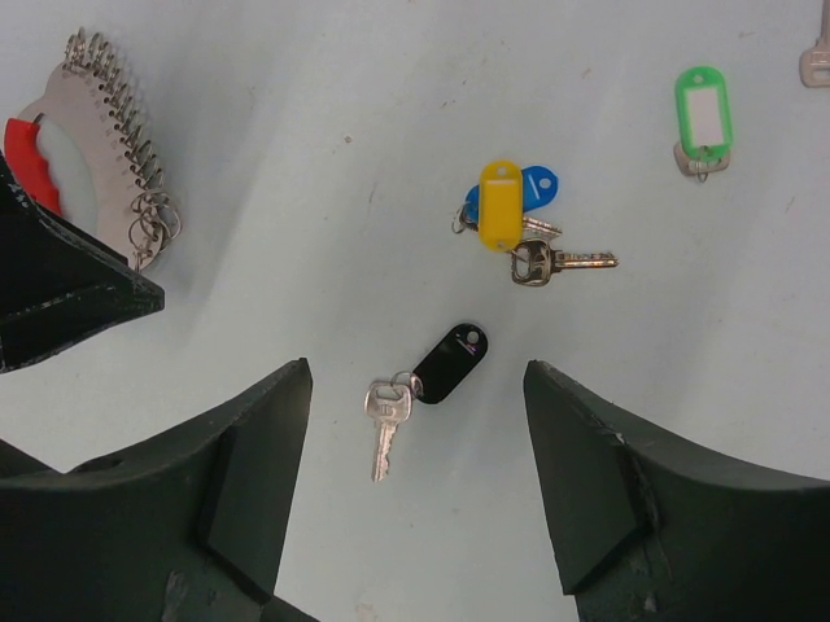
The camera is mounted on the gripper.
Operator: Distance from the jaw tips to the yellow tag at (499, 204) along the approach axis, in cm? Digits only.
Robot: 12.6
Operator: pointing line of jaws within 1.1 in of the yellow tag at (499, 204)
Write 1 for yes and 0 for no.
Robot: 0
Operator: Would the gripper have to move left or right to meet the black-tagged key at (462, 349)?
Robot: right
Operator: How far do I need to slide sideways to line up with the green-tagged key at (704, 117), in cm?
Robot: right: 14.2
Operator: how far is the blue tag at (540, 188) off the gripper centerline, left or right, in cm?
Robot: right: 6.3
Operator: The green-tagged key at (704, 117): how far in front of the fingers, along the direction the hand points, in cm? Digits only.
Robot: 15.1
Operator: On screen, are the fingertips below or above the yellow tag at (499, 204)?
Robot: below
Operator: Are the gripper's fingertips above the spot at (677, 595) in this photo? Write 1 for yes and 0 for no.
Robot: 1
